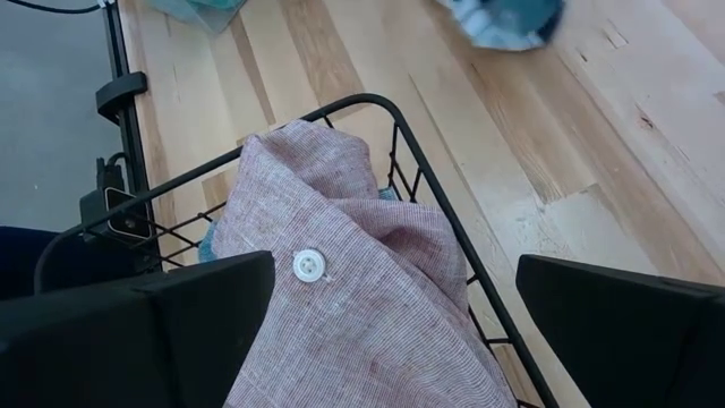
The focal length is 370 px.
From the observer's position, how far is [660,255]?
0.261 meters

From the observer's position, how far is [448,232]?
16.2cm

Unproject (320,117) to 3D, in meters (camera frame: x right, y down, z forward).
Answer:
(-0.024, -0.050, 0.204)

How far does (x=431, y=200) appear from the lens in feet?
1.003

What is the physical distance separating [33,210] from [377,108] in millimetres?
1714

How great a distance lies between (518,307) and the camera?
0.271 meters

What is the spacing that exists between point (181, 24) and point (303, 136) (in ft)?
1.160

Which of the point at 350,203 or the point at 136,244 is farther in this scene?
the point at 136,244

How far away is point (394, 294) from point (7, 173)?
2.040m

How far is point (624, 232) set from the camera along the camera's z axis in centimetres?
27.0

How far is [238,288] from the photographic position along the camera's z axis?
8.9 centimetres

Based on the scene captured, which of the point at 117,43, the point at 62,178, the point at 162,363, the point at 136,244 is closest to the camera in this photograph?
the point at 162,363

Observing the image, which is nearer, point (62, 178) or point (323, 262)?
point (323, 262)

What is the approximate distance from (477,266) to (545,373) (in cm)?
15.0

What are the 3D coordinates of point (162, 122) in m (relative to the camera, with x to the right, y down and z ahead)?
(-0.213, -0.089, 0.386)

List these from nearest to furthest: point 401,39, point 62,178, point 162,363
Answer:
point 162,363 < point 401,39 < point 62,178

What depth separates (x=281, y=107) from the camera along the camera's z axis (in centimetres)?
36.6

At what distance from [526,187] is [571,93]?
0.094 m

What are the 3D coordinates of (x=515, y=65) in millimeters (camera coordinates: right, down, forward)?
(137, -127, 328)

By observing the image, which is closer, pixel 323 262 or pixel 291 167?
pixel 323 262

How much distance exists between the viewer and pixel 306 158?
185 mm

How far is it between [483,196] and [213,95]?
29.1 cm

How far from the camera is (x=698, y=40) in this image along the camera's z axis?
0.302 m
